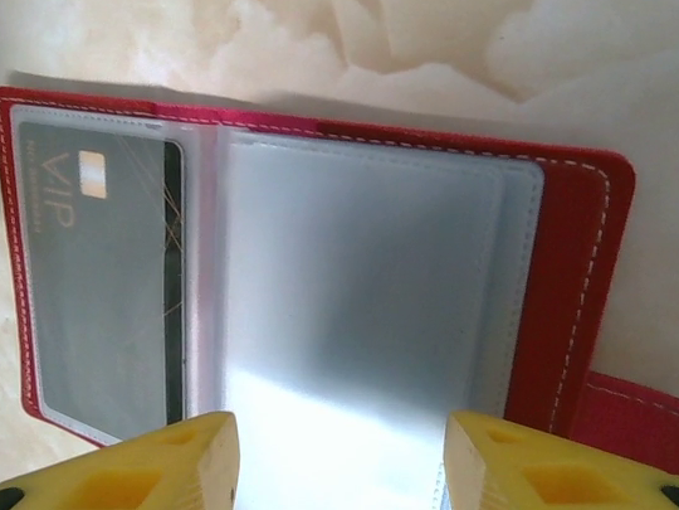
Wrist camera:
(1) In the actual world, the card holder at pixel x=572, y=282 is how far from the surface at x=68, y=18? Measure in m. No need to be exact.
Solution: My estimate is 0.13 m.
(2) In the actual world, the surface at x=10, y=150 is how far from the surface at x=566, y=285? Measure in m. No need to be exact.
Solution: My estimate is 0.14 m.
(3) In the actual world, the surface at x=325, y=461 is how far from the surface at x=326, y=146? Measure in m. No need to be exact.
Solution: My estimate is 0.07 m.
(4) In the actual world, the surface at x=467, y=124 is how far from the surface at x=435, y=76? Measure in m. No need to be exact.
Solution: My estimate is 0.01 m.
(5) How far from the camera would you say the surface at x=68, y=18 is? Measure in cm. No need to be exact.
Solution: That's 12 cm.
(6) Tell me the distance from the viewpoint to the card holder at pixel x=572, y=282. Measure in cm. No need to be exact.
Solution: The card holder at pixel x=572, y=282 sits about 9 cm away.
